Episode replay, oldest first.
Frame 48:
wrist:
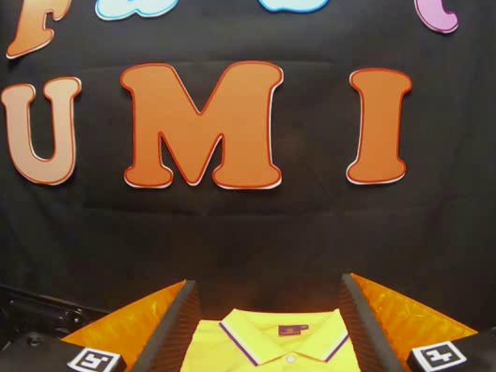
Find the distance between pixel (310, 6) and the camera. Approximately 0.584 metres.
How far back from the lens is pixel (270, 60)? Approximately 0.616 metres.
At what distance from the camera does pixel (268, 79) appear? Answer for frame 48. Approximately 0.623 metres.
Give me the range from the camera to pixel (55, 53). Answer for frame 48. Approximately 0.620 metres.
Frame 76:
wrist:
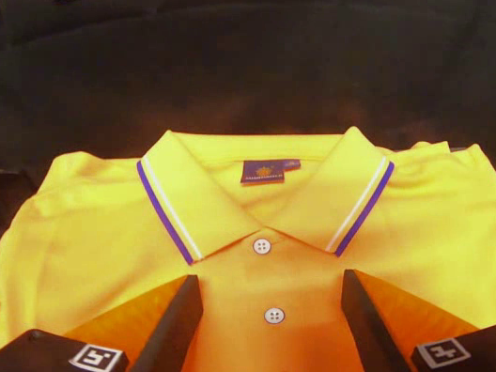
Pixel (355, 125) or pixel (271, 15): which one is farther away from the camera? Pixel (355, 125).
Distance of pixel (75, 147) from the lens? Approximately 0.667 metres.
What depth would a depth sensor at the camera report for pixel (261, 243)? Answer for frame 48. Approximately 0.729 metres.
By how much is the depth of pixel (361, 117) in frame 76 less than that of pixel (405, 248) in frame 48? 0.113 metres.
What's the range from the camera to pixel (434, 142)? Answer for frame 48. Approximately 0.645 metres.
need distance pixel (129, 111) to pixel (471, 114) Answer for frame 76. Approximately 0.799 metres.
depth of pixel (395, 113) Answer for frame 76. Approximately 0.587 metres.
